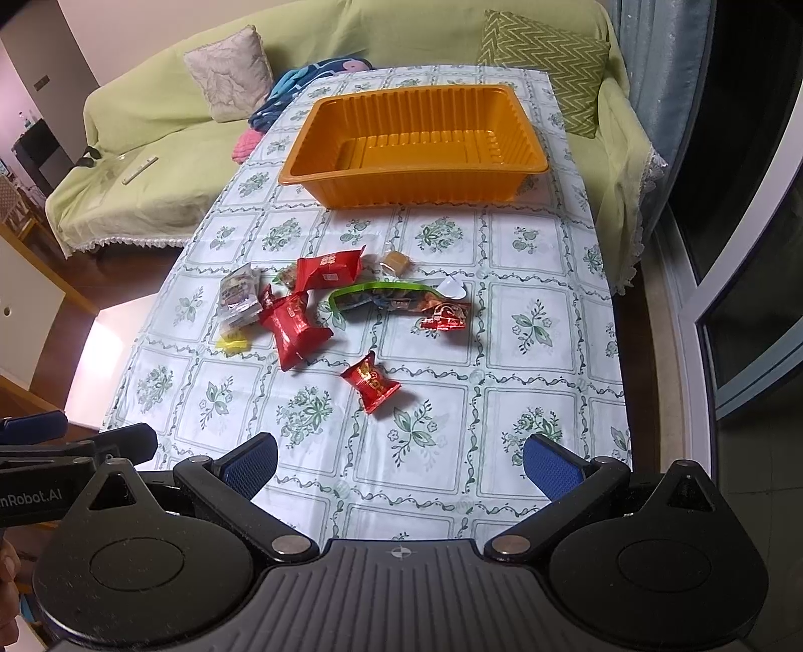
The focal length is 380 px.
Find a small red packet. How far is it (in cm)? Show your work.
Pixel: (375, 388)
Edge pixels: (356, 364), (384, 400)
Span in pixels = sqrt((384 - 356)^2 + (400 - 364)^2) = 46 px
Real span ≈ 3.6 cm
Distance = focal length * real span / span in pixels = 380 * 3.6 / 46 = 29.7 cm
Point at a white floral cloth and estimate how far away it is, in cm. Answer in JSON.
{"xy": [433, 465], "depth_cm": 25.8}
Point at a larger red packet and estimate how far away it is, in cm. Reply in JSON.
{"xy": [282, 318], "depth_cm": 30.4}
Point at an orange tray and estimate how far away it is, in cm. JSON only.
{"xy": [427, 143], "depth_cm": 45.3}
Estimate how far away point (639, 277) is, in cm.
117.2
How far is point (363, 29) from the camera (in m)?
0.99
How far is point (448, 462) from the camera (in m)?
0.26
